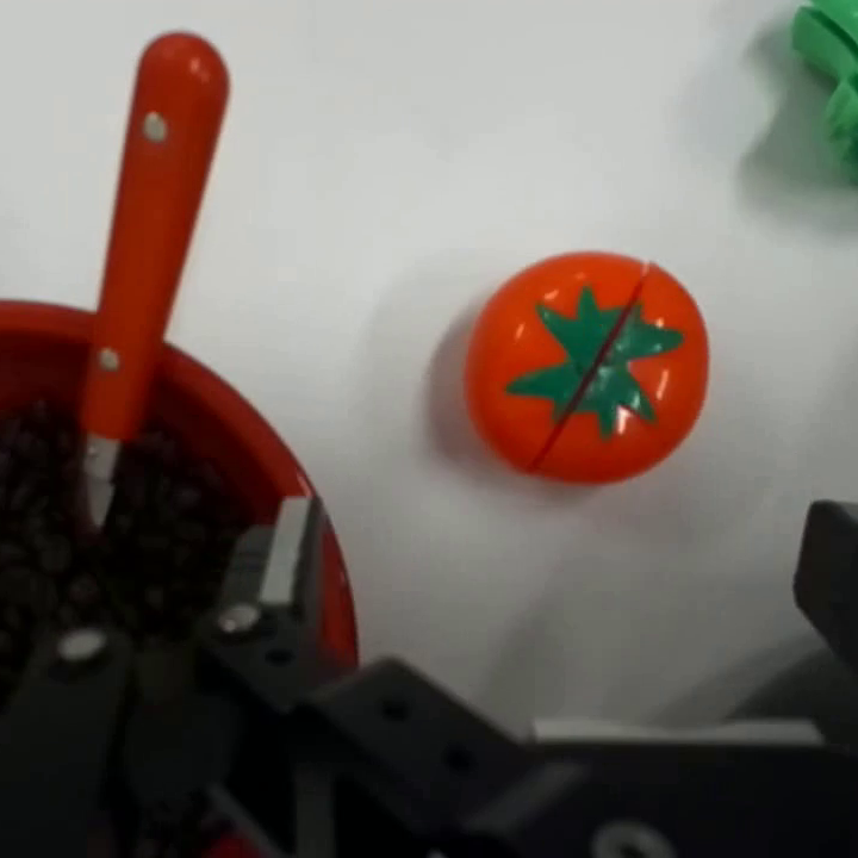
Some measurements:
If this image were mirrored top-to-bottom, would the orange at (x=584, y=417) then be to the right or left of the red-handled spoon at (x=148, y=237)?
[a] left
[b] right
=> [b] right
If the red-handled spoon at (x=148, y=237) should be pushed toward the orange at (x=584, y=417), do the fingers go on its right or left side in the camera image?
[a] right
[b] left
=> [b] left
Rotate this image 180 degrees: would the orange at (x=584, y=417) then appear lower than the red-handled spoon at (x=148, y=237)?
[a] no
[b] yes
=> [a] no
